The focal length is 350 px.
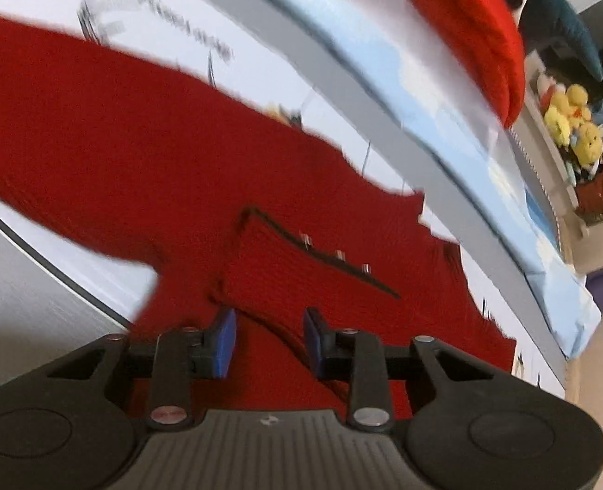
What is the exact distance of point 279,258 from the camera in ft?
0.838

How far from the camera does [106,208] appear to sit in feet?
0.637

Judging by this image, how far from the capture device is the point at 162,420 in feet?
0.189

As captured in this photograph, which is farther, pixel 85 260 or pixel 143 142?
pixel 143 142

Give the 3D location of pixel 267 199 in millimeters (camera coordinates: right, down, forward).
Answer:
(-27, -36, 273)

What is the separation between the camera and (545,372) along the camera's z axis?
0.680 m

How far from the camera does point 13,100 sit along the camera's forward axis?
163mm

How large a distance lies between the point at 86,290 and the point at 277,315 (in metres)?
0.125

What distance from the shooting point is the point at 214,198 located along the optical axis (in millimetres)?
246

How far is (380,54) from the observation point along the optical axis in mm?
486

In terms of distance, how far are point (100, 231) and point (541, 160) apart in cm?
145.6

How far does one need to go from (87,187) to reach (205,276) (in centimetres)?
10.0

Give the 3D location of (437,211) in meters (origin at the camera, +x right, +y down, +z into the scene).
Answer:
(0.200, -0.047, 0.478)

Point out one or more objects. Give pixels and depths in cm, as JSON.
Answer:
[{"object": "small pocket", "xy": [295, 265], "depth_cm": 26.1}, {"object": "white printed mat", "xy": [189, 1], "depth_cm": 29.5}, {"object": "pale blue strip", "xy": [328, 15], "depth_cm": 42.4}, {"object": "red knit garment", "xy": [96, 145], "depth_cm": 19.9}]

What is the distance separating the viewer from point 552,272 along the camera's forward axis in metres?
0.775

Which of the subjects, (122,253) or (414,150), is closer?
(122,253)

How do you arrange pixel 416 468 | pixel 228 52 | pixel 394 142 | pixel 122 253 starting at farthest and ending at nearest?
1. pixel 394 142
2. pixel 228 52
3. pixel 122 253
4. pixel 416 468

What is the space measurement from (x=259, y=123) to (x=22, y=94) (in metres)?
0.203
